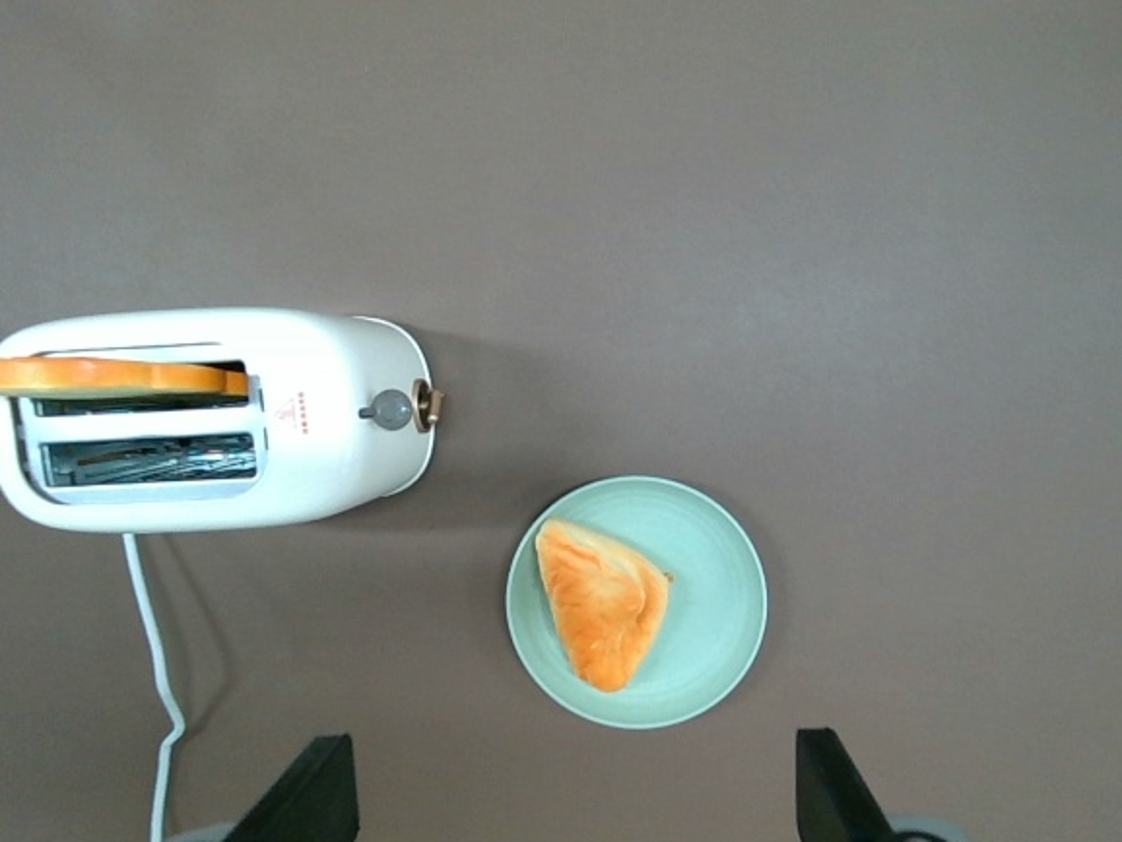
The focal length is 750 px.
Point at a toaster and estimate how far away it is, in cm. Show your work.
Position in the image: (330, 431)
Edge pixels: (216, 308), (224, 527)
Apparent size = √((224 − 216)² + (527 − 308)²) = 219 px
True size ≈ 12.6 cm
Distance from the camera = focal length × true size / apparent size = 750 × 12.6 / 219 = 43.2 cm
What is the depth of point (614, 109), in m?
0.550
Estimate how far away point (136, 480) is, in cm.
44.4
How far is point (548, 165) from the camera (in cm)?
55.6
